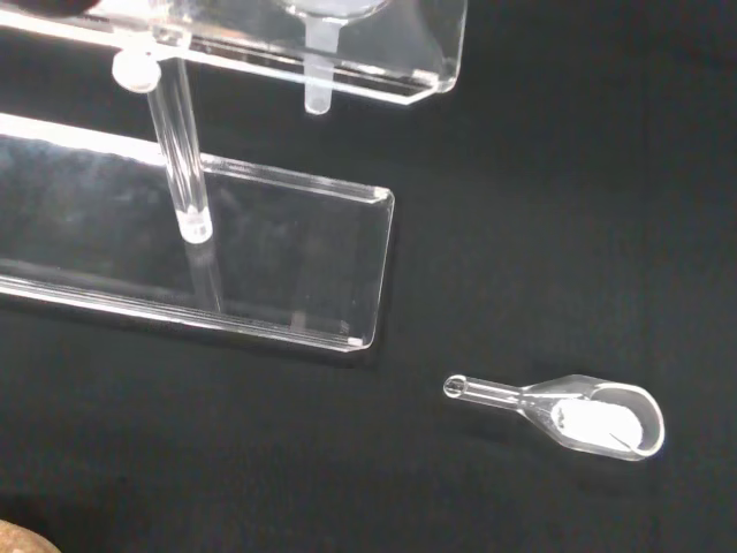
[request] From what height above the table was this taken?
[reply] The camera is at 0.330 m.
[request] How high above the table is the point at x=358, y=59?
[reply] It's 0.183 m up.
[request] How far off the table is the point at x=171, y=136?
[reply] Its height is 0.090 m.
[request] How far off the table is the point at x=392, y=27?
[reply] Its height is 0.186 m.
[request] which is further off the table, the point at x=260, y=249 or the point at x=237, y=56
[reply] The point at x=237, y=56 is higher.
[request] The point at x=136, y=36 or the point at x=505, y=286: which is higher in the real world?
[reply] It's the point at x=136, y=36.
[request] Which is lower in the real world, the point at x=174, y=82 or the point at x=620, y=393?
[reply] The point at x=620, y=393 is lower.
